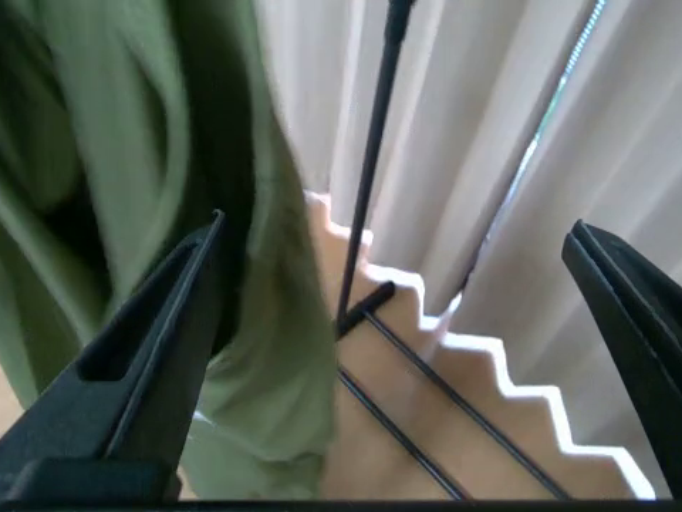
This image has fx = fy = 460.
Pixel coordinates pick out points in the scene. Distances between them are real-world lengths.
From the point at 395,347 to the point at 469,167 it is 49 cm.
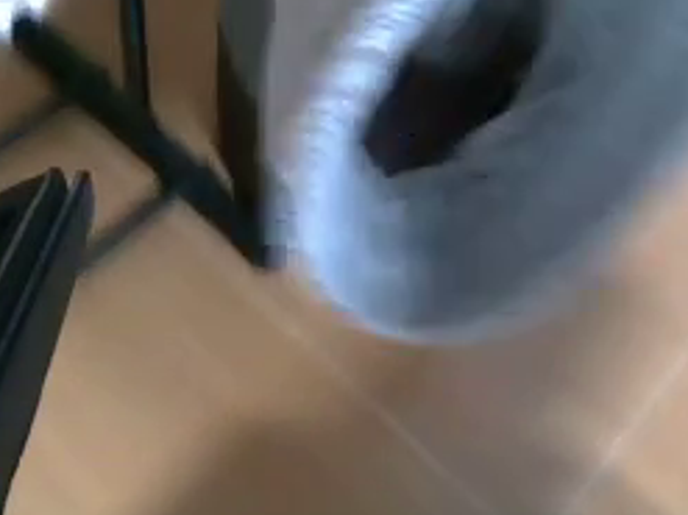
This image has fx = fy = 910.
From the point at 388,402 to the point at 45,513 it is 31 cm.
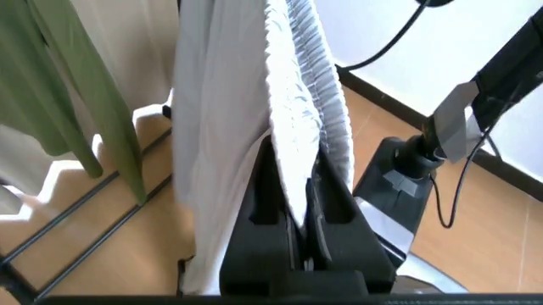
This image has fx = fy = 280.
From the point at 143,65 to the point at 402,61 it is 104 cm.
